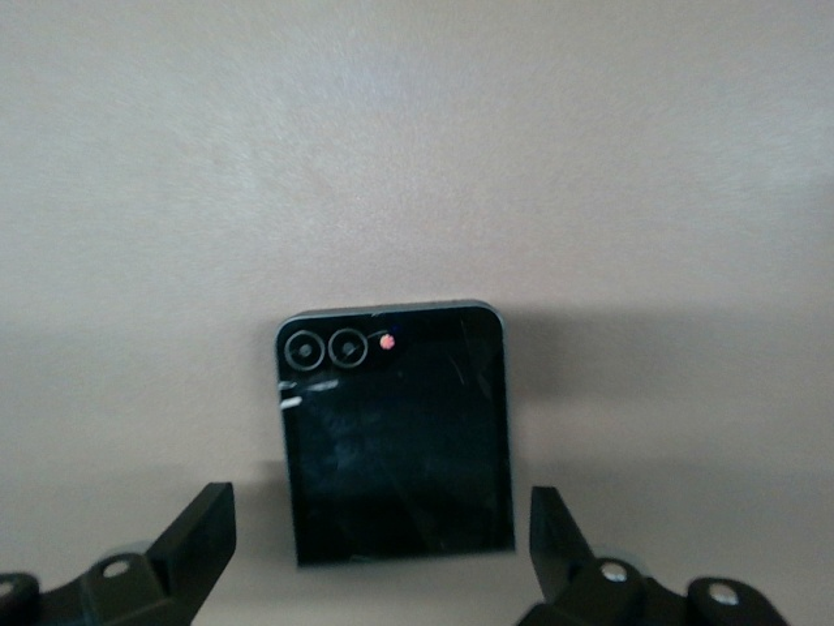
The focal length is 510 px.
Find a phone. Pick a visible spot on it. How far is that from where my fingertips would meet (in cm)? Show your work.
Where the fingertips would meet: at (387, 498), depth ≈ 16.4 cm
Phone: at (392, 391), depth ≈ 16.0 cm
Ahead = object depth - fingertip depth = 16.0 - 16.4 = -0.4 cm
Right of the fingertips ≈ 0.2 cm
Down from the fingertips ≈ -3.5 cm
Straight-line distance = √(ahead² + right² + down²) = √((-0.4)² + 0.2² + (-3.5)²) = 3.5 cm
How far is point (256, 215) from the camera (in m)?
0.165
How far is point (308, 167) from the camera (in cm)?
16.4
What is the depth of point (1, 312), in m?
0.167
